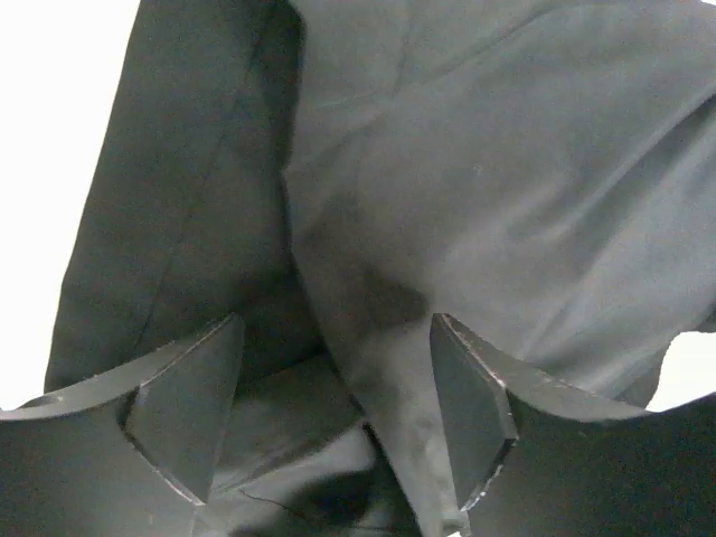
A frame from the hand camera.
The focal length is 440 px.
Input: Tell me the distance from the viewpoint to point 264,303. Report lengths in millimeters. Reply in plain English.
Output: It's roughly 147 mm from the lens.
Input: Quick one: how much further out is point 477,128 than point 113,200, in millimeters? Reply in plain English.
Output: Roughly 32 mm.
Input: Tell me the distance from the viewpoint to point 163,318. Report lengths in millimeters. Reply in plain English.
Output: 134 mm or so.
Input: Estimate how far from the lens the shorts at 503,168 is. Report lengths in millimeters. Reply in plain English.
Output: 149 mm, roughly.
